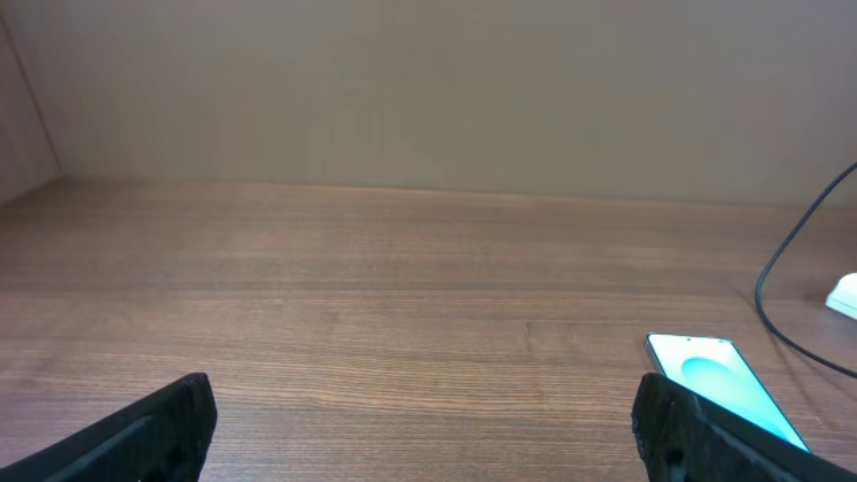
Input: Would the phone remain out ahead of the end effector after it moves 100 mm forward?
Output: yes
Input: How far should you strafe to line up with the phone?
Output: 213 mm to the right
